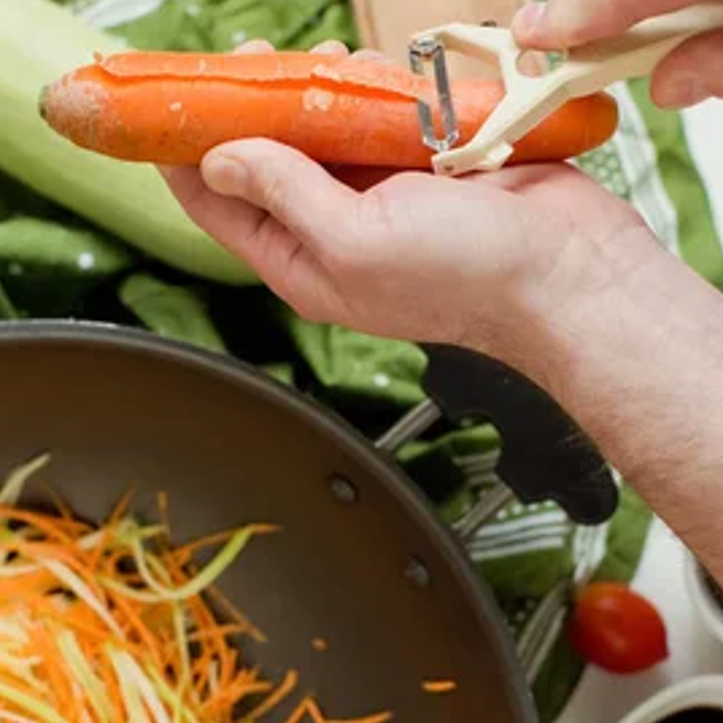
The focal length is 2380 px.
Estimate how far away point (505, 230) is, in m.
0.765
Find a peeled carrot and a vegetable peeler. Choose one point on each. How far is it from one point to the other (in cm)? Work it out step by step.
Peeled carrot: pixel (284, 109), depth ≈ 78.8 cm
Vegetable peeler: pixel (559, 76), depth ≈ 74.6 cm
Offset in the image plane ≈ 8.8 cm
Depth offset = 78.8 - 74.6 = 4.2 cm
Straight-line distance = sqrt(offset in the image plane^2 + depth offset^2) = sqrt(8.8^2 + 4.2^2) = 9.8 cm
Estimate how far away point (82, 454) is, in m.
0.925
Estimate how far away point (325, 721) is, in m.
0.932
